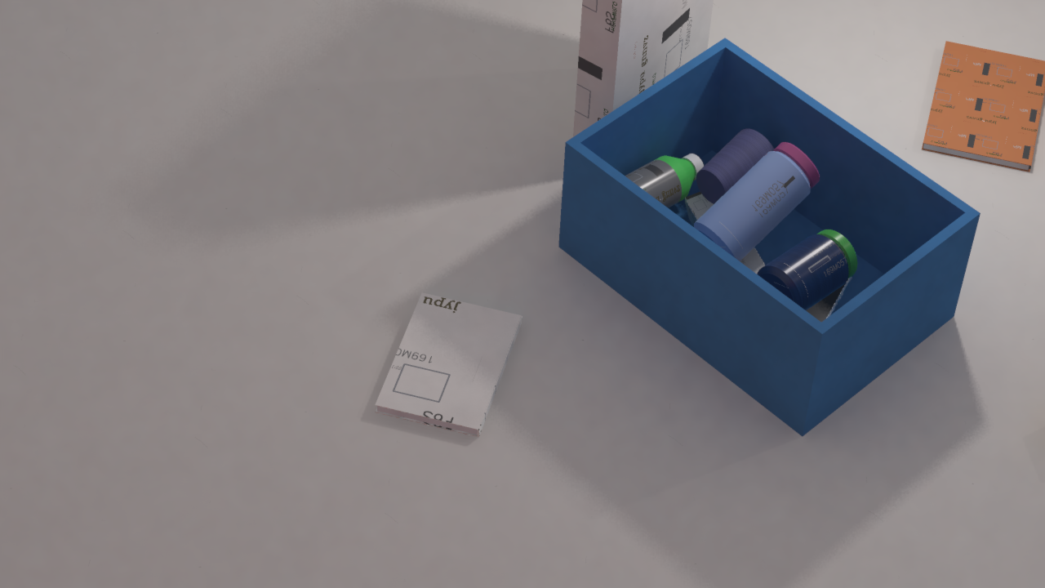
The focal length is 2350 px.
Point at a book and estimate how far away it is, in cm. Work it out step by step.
Position in the image: (449, 364)
Opposite edges: (400, 346), (499, 382)
Size in pixels = √((499 − 400)² + (382 − 346)²) = 105 px
Real size ≈ 12.0 cm
Depth = focal length × real size / size in pixels = 2350 × 12.0 / 105 = 268.6 cm
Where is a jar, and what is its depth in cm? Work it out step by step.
Position in the image: (759, 200)
Opposite edges: (716, 243), (806, 156)
Size in pixels = √((806 − 716)² + (243 − 156)²) = 125 px
Real size ≈ 14.3 cm
Depth = focal length × real size / size in pixels = 2350 × 14.3 / 125 = 268.8 cm
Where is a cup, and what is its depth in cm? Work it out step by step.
Position in the image: (731, 163)
Opposite edges: (700, 191), (762, 135)
Size in pixels = √((762 − 700)² + (191 − 135)²) = 84 px
Real size ≈ 9.5 cm
Depth = focal length × real size / size in pixels = 2350 × 9.5 / 84 = 265.8 cm
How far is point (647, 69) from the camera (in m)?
2.77
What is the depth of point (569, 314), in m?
2.67
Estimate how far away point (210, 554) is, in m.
2.43
